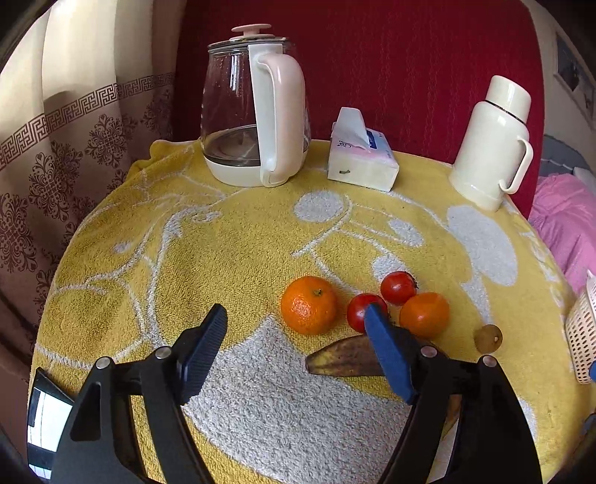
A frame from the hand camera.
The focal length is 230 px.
Query: Order the browned banana seen at (346, 359) and point (417, 201) by distance to the camera: which is closest?
Result: the browned banana seen at (346, 359)
Query: hey which is further back, the tissue pack seen at (360, 156) or point (146, 214)
Result: the tissue pack seen at (360, 156)
Query: Using depth, how far is the browned banana seen at (346, 359) from the tissue pack seen at (360, 156)?
Result: ~0.238 metres
Query: Please report the distance between the lens and point (403, 220).
Result: ~0.242 metres
Query: Is point (205, 368) or point (342, 231) the nearer one?
Result: point (205, 368)
Query: Roughly how far is point (417, 201) from point (386, 350) in the actual scene?
Result: ~0.263 metres
